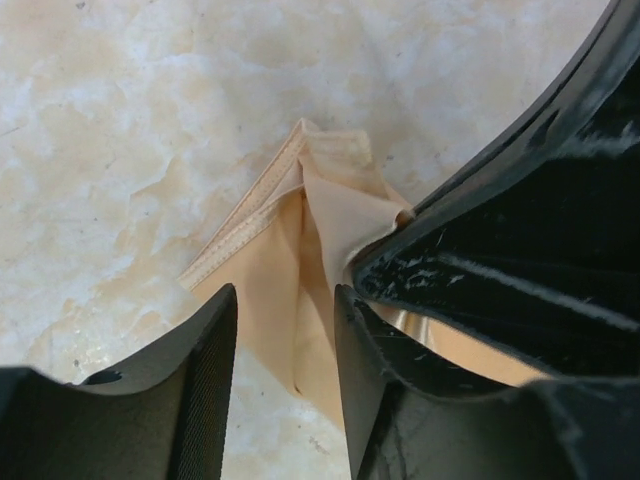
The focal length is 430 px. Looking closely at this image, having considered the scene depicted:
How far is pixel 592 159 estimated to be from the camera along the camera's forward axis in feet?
0.274

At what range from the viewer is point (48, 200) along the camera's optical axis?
18.6 cm

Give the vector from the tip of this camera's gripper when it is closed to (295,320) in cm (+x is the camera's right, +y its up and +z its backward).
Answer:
(0.1, -1.5, -3.6)

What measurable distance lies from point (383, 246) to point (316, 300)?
0.062 meters

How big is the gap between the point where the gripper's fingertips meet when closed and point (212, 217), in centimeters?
6.5

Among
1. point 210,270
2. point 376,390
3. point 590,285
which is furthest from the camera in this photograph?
point 210,270

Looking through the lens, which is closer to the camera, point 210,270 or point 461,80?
point 210,270

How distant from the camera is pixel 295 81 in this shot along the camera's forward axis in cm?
20.0

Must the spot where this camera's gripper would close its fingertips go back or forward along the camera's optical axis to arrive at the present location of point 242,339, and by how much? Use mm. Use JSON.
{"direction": "forward", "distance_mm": 38}

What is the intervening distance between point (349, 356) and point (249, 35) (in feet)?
0.520

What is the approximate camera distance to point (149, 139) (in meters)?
0.192

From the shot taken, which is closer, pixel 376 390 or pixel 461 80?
pixel 376 390

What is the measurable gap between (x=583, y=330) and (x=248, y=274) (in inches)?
4.81

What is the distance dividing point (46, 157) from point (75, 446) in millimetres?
186

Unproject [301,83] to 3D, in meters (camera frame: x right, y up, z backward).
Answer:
(-0.009, 0.073, -0.200)

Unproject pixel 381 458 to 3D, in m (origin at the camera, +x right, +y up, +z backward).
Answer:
(0.010, -0.037, -0.075)

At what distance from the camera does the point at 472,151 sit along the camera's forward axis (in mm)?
208

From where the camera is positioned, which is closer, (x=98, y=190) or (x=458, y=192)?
(x=458, y=192)

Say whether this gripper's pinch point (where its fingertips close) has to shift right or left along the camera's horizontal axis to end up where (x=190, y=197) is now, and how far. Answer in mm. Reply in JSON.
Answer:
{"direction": "left", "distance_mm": 47}

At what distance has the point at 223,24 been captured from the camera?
19.8 centimetres

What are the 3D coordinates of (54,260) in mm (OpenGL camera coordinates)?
(-120, -9, -185)

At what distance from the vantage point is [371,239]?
0.444 ft

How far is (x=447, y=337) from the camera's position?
0.622 ft

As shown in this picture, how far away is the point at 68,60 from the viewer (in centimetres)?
18.9

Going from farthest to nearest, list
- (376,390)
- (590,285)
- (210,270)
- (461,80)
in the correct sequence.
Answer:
(461,80), (210,270), (590,285), (376,390)

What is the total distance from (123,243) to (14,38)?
0.108 m

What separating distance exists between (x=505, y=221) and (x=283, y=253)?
9.8 cm
